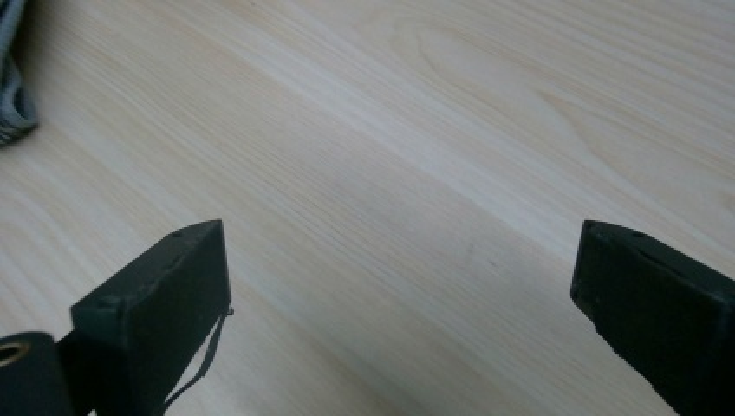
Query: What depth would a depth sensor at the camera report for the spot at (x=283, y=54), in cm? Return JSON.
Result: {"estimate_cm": 19.1}
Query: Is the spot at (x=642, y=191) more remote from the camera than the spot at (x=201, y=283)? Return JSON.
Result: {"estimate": true}
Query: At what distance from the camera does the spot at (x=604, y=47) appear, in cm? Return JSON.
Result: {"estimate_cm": 19.2}
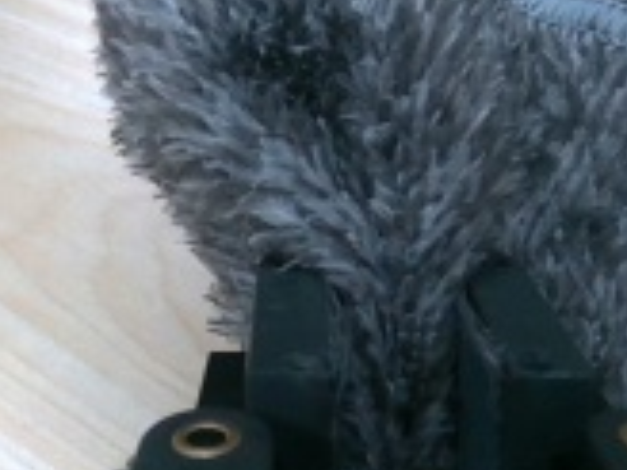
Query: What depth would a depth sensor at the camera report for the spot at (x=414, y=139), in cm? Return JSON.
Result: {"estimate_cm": 9.4}
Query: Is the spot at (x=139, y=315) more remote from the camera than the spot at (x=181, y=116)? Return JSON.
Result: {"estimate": true}
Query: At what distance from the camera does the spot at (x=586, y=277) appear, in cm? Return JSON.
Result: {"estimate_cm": 10.9}
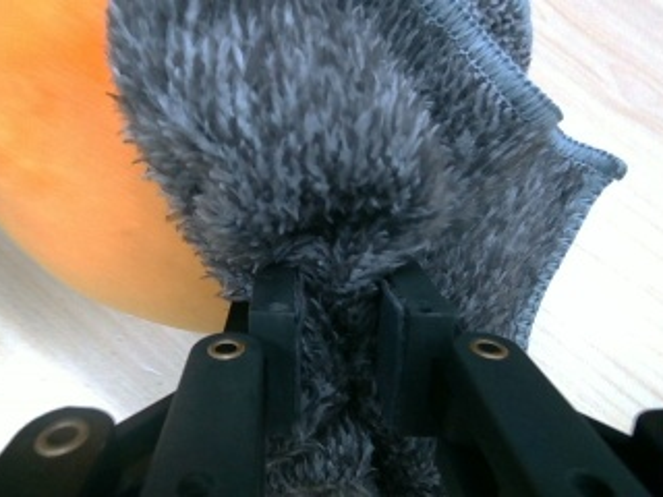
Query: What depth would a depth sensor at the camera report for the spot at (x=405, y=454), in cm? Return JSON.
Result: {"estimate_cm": 9.1}
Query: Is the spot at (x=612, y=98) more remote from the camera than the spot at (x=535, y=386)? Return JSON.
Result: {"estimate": true}
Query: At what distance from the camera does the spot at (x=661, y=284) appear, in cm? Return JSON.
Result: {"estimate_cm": 20.2}
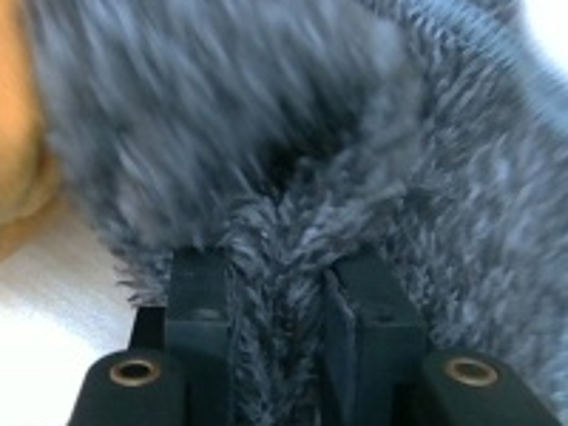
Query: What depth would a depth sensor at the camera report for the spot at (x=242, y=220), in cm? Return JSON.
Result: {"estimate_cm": 9.0}
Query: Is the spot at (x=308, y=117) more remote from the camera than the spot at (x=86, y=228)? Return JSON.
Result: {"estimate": false}
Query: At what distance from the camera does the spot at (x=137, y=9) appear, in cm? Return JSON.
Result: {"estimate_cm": 8.5}
